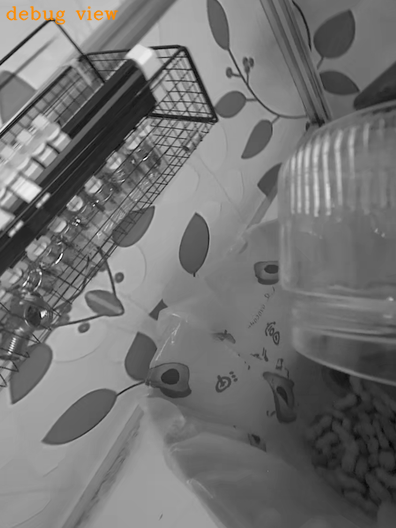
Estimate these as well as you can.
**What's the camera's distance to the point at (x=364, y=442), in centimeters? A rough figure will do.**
38 cm

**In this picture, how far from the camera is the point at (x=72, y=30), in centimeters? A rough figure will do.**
38 cm

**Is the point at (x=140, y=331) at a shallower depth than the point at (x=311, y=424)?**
nope

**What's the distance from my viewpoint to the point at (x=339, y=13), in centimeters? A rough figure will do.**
49 cm

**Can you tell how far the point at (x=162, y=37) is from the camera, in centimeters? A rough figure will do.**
46 cm

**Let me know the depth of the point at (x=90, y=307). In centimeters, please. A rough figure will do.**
49 cm

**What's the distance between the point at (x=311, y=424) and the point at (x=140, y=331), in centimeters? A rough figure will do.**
28 cm

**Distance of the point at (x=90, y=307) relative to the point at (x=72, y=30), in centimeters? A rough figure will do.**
38 cm

